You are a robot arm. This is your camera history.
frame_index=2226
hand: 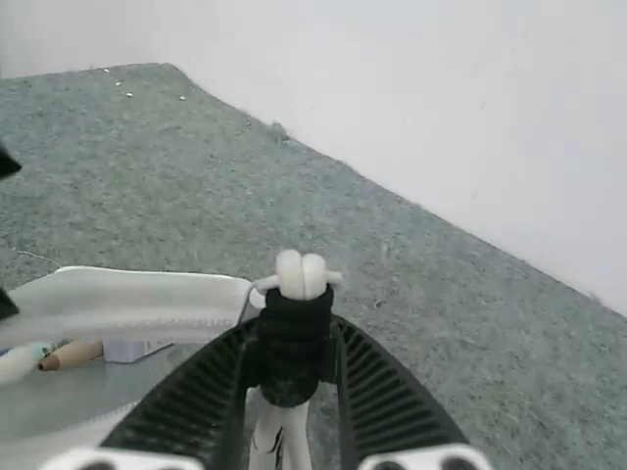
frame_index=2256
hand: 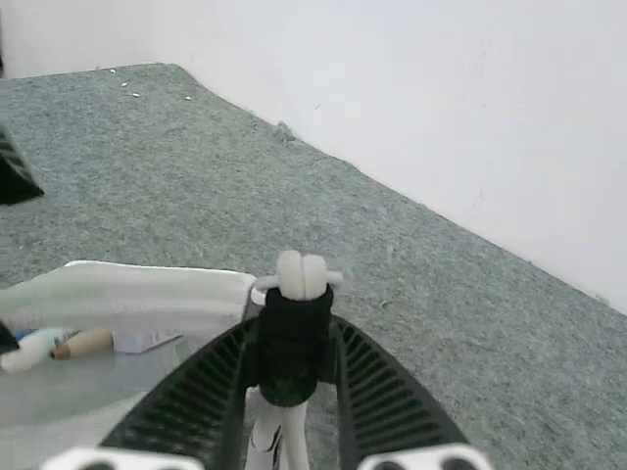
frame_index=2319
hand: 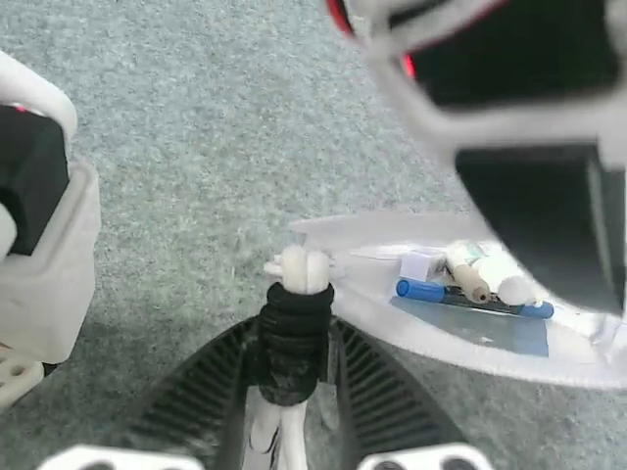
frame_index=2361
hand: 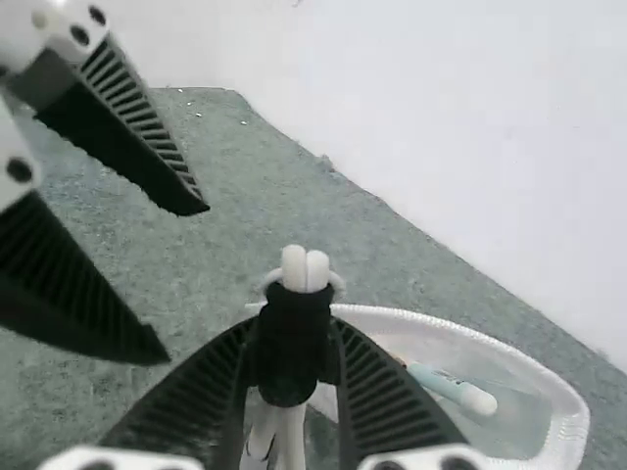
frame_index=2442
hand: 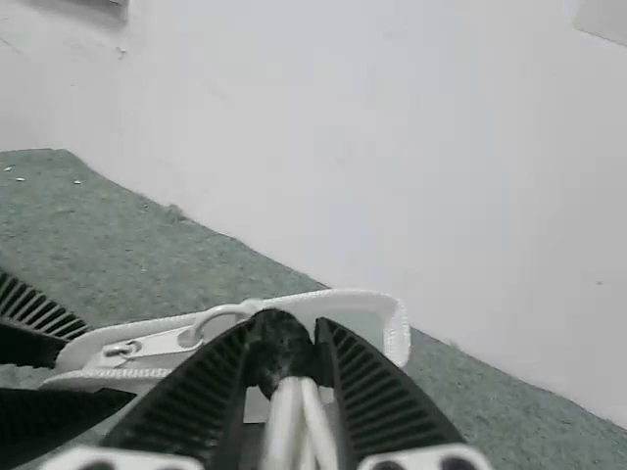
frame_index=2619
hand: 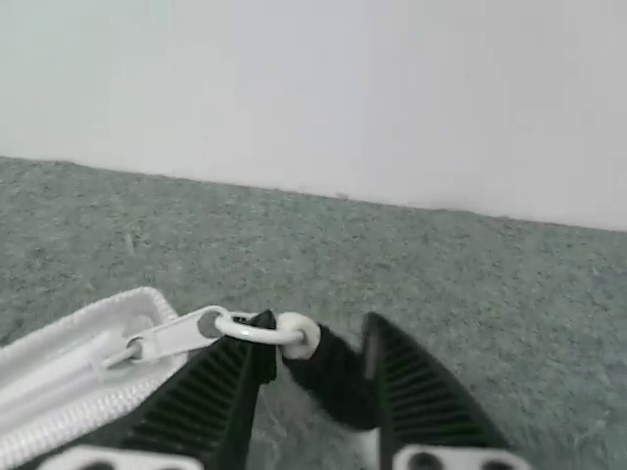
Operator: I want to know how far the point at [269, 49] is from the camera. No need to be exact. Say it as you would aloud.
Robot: Three hundred fifty-five millimetres.
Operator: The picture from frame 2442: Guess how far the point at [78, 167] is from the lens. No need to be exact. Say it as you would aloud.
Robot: Six hundred sixty-six millimetres.
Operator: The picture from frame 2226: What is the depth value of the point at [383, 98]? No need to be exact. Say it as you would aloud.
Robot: Five hundred forty-eight millimetres.
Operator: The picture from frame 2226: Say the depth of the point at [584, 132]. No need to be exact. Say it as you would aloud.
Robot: Four hundred fifty-two millimetres.
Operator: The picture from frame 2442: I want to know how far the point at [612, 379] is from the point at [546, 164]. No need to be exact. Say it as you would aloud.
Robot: Two hundred thirty-nine millimetres.
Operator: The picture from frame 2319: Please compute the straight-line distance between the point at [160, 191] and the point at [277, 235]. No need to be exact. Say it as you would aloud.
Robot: Seventy-seven millimetres.
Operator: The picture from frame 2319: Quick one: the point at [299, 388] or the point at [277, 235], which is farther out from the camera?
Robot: The point at [277, 235].
